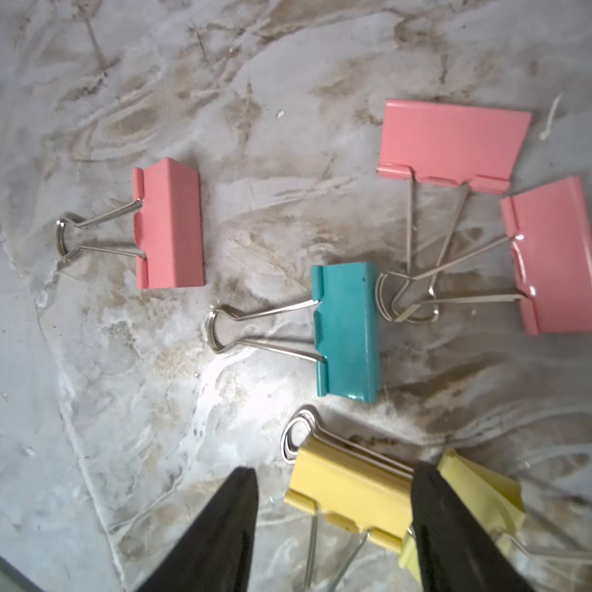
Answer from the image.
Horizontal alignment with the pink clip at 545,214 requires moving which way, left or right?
The pink clip at 545,214? right.
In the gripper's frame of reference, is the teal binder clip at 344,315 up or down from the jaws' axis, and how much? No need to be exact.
The gripper should go 2 centimeters up.
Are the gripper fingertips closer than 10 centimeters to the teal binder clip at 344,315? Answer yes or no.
yes
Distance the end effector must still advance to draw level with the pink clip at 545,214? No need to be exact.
The pink clip at 545,214: 6 centimeters.
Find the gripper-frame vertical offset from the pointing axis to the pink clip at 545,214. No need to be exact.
Go 6 centimeters up.
